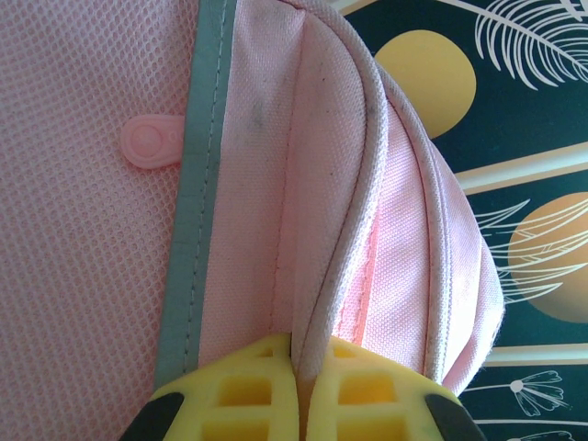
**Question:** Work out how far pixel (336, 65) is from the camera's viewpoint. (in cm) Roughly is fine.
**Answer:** 9 centimeters

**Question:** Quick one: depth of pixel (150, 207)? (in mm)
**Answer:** 90 millimeters

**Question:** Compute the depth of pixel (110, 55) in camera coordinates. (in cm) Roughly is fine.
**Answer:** 9 centimeters

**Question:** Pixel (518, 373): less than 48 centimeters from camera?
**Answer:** no

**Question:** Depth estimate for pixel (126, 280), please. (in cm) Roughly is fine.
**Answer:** 9 centimeters

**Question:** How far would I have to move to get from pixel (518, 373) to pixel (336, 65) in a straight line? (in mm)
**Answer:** 812 millimeters

